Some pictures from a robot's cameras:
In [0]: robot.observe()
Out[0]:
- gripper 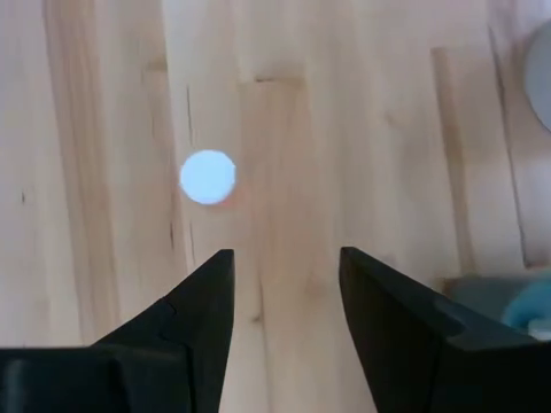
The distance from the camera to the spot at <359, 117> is 0.248 meters.
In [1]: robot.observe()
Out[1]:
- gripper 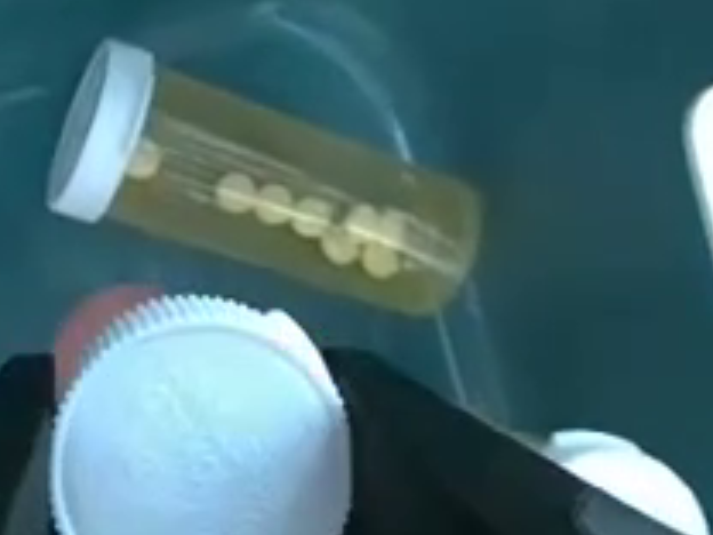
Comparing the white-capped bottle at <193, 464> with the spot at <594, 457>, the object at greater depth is the spot at <594, 457>.
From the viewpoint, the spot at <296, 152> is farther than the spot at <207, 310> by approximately 0.077 meters.
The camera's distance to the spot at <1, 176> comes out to 0.167 meters.
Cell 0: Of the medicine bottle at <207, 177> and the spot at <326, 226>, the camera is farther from the spot at <326, 226>.
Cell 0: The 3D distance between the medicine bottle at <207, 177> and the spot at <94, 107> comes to 0.112 meters.
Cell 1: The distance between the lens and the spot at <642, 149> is 0.155 meters.
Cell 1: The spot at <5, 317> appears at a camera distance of 0.168 meters.
